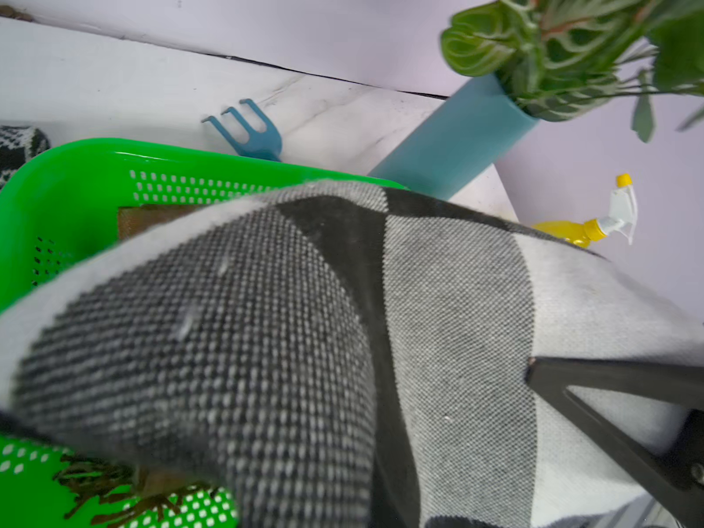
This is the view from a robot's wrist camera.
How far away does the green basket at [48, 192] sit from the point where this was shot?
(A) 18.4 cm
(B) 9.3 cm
(A) 18.4 cm
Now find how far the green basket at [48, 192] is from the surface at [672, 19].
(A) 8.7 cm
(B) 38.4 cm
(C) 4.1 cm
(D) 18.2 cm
(B) 38.4 cm
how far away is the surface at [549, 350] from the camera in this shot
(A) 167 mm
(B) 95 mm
(A) 167 mm
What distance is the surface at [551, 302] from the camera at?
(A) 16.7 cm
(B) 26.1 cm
(A) 16.7 cm
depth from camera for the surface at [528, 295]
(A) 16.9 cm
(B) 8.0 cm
(A) 16.9 cm
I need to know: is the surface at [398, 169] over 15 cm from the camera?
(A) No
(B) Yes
(B) Yes
